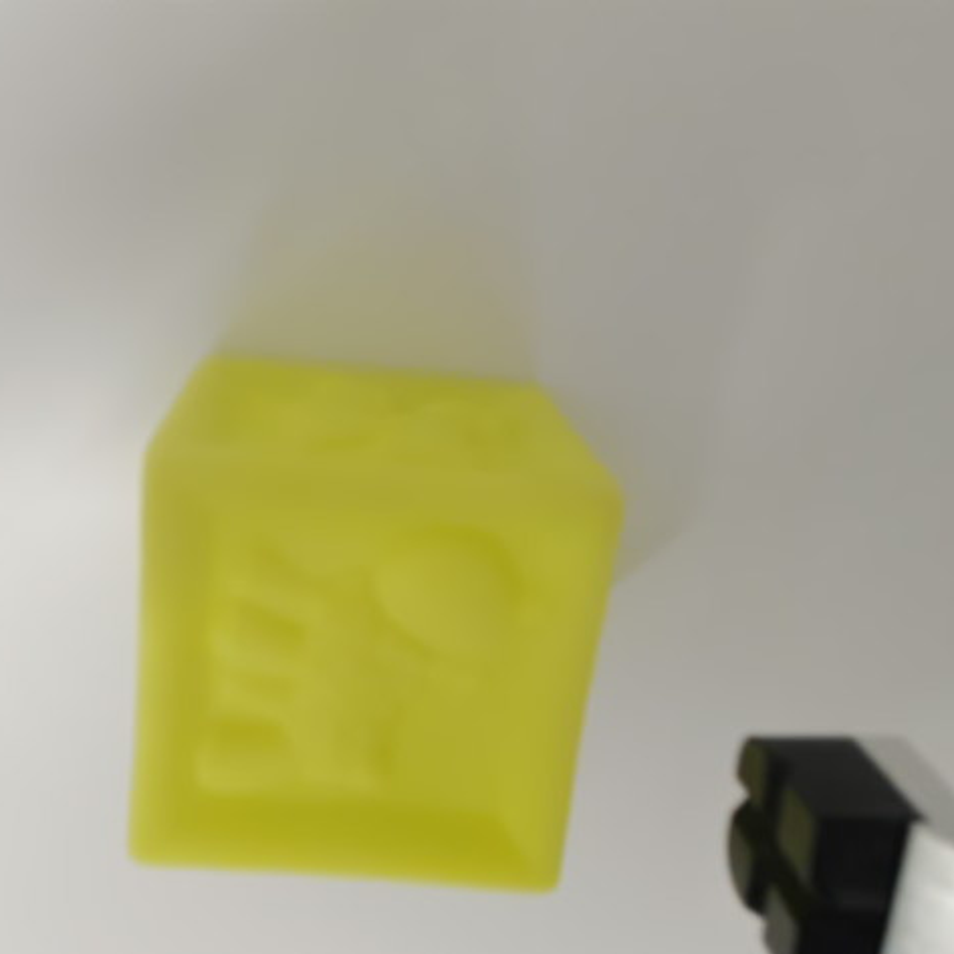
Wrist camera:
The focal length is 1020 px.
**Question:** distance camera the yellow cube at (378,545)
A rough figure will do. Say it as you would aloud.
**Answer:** Eleven centimetres.

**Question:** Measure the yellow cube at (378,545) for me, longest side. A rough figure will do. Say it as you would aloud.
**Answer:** Seven centimetres.

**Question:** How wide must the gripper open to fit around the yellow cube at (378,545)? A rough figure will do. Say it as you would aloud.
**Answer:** Five centimetres.

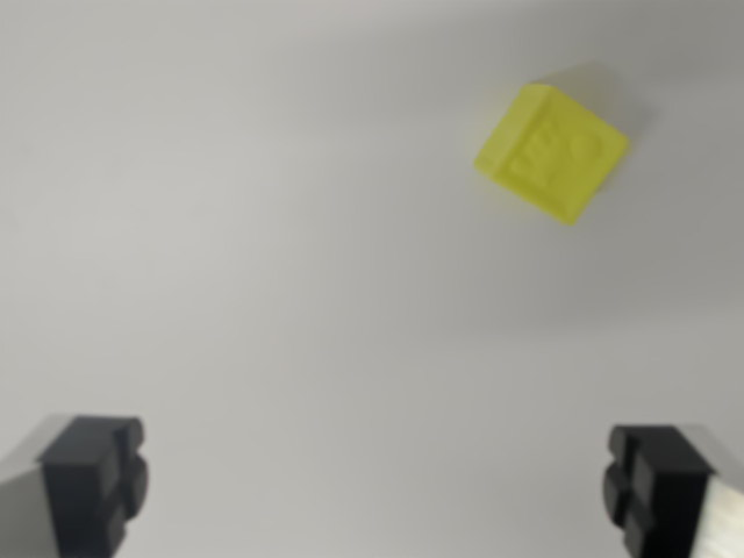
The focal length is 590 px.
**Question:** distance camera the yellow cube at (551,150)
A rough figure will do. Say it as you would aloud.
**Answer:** Thirty-one centimetres.

